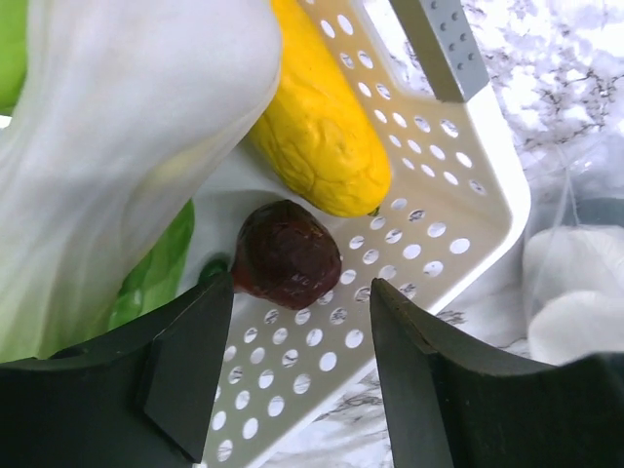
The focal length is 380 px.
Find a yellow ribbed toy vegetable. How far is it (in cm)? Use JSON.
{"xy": [317, 146], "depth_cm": 14.4}
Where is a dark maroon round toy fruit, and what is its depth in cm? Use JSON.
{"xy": [286, 255], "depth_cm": 16.9}
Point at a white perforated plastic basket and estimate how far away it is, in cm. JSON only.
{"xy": [459, 229], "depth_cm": 16.4}
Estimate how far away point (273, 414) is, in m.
0.169
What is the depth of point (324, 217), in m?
0.209
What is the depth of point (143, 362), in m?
0.075
